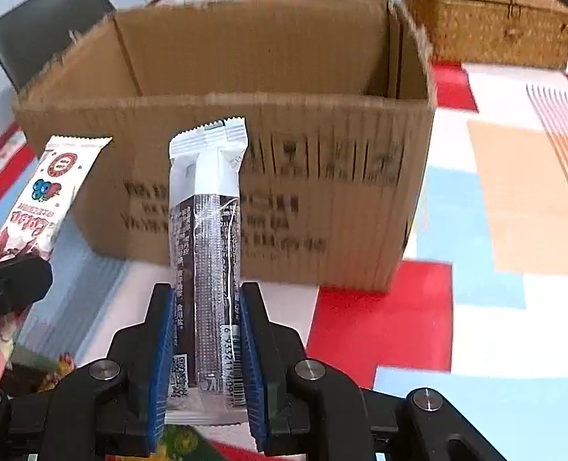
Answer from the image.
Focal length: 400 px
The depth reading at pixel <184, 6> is 261 millimeters.
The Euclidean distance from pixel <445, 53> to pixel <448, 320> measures 372 millimeters.
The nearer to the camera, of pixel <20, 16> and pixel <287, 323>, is pixel <287, 323>.
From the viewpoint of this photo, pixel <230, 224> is 121 millimeters away.
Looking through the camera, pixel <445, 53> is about 459 millimeters away.
